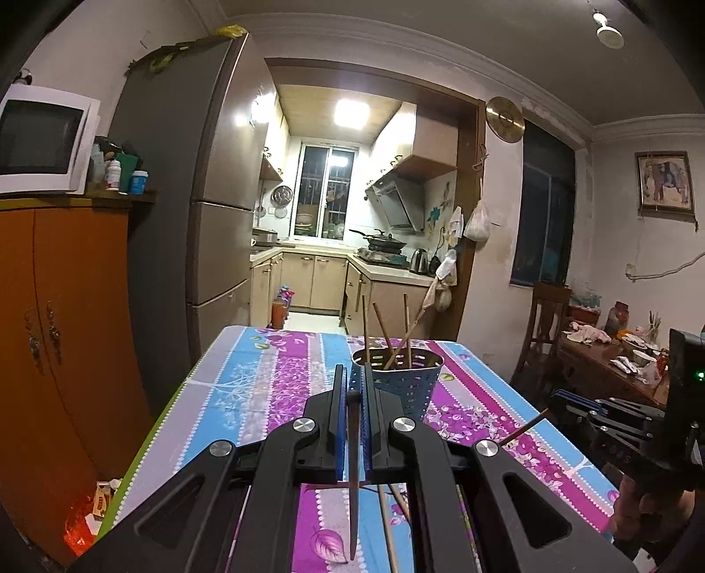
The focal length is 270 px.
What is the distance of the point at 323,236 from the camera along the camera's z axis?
3777 mm

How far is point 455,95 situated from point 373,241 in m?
1.522

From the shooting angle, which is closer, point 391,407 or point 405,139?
point 391,407

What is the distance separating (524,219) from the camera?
64.82 inches

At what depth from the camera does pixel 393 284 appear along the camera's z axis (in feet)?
6.134

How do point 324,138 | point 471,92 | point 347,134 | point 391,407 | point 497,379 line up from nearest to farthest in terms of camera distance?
point 391,407, point 497,379, point 471,92, point 347,134, point 324,138

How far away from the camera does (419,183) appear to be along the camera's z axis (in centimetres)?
235.2

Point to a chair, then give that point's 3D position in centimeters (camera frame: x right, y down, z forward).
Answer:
(544, 335), at (155.7, 28.5, 176.9)

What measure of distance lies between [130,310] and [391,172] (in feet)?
7.426

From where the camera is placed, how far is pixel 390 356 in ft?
1.449

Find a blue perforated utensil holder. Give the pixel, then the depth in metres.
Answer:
(403,388), 0.383 metres

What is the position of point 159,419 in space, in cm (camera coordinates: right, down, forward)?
(-32.5, 20.2, 34.2)

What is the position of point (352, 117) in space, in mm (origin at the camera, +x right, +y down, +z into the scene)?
(10, -1997, 2494)

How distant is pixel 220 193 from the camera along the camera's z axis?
33.49 inches

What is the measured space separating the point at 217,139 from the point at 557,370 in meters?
2.323

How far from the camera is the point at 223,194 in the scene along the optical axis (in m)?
0.878

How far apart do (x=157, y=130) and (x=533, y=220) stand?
235.4 centimetres

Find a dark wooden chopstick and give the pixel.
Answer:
[354,476]

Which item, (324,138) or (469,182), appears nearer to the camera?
(469,182)

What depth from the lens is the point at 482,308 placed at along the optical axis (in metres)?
1.703
